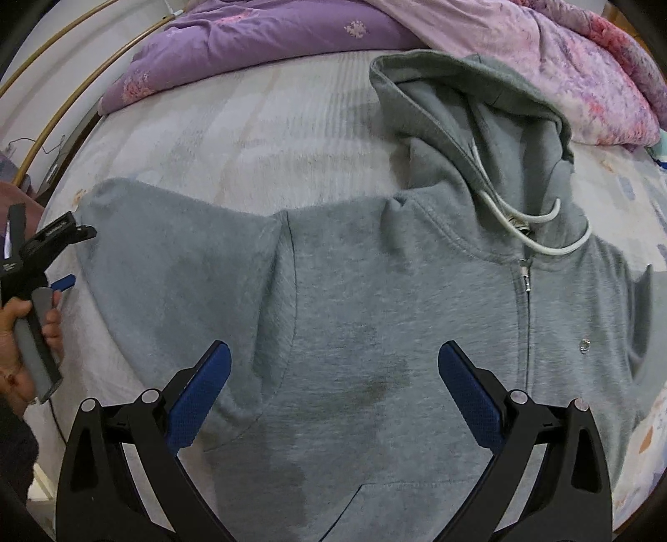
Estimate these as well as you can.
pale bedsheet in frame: yes
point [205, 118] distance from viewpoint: 32.0 centimeters
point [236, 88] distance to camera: 34.3 centimeters
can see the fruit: no
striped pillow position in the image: no striped pillow in view
